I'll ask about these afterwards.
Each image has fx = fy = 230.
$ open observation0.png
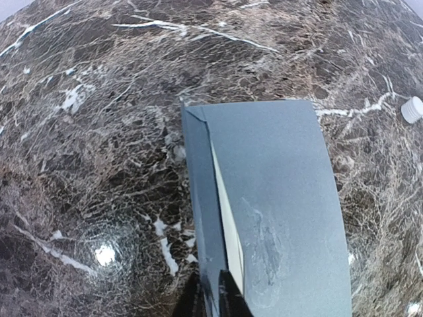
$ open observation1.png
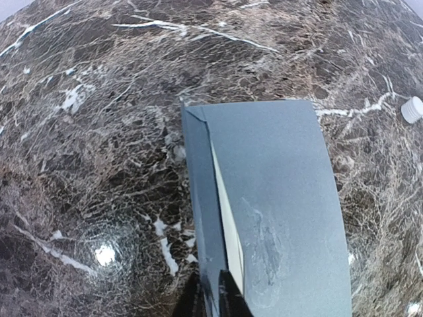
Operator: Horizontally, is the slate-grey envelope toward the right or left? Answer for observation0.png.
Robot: right
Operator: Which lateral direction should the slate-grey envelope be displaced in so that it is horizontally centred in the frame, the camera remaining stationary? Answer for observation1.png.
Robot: left
